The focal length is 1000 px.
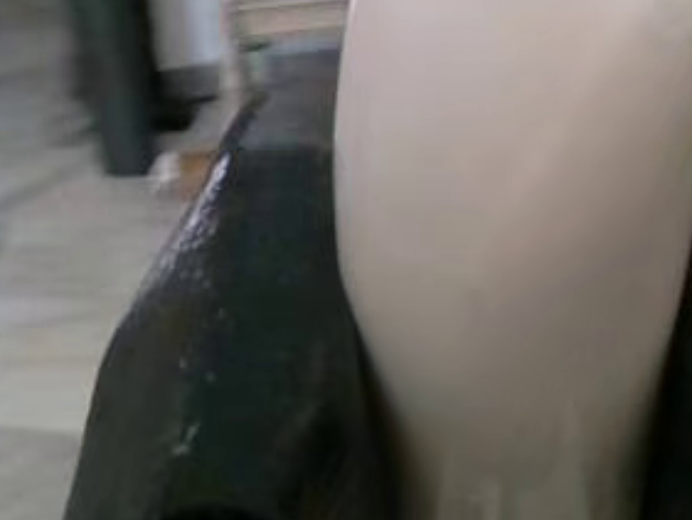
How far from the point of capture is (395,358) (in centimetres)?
6.5

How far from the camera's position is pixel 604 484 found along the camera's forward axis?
2.76 inches

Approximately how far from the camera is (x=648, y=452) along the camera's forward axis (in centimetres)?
7.1

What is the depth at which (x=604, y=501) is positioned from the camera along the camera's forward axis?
0.233 ft

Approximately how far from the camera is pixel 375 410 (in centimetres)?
6.8

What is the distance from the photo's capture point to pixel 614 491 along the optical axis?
0.234 feet

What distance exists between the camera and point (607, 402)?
6.6 cm
